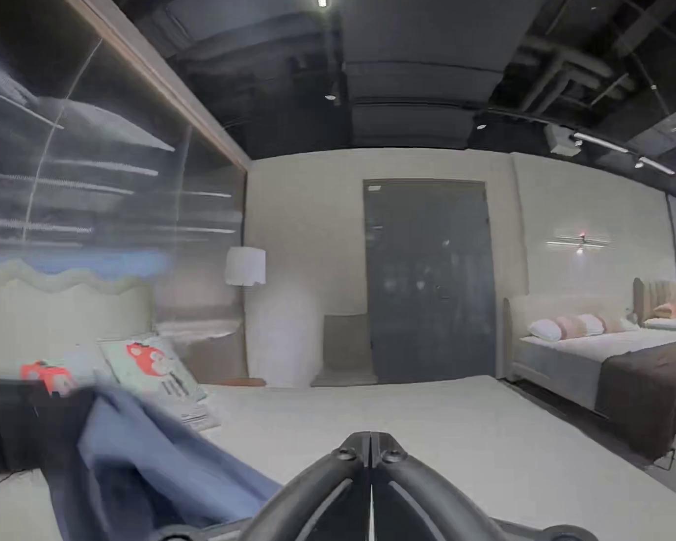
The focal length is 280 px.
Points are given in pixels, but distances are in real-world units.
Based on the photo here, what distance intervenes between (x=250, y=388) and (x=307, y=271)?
1784mm

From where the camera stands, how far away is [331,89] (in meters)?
1.99

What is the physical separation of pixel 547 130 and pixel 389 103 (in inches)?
96.09

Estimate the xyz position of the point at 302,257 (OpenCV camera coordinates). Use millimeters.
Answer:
(-388, -140, 3046)

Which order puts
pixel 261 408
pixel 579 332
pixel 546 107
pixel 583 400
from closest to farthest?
pixel 261 408 < pixel 583 400 < pixel 579 332 < pixel 546 107

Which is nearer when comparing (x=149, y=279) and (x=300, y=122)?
(x=149, y=279)

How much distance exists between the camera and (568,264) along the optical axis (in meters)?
2.64

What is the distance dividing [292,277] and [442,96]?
2361 mm

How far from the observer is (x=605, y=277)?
8.284ft

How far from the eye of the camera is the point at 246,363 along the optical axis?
2.84 meters

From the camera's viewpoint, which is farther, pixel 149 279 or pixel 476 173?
pixel 476 173

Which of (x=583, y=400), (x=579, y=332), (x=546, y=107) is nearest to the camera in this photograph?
(x=583, y=400)

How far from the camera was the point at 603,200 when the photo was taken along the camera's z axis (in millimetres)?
2659

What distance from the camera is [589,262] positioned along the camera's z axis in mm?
2592

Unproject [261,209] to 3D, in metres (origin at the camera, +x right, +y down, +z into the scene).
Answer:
(-0.898, -0.725, 3.196)

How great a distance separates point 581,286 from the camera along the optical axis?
8.451ft

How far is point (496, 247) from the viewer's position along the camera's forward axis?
281.5 centimetres

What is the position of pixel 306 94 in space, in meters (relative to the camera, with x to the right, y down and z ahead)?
(-0.488, -2.359, 3.327)

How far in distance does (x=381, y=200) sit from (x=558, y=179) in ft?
7.88

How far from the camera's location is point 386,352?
2.83m

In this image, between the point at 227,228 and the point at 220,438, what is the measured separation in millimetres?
2401

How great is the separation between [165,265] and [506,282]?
3.28 metres

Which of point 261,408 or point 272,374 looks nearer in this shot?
point 261,408
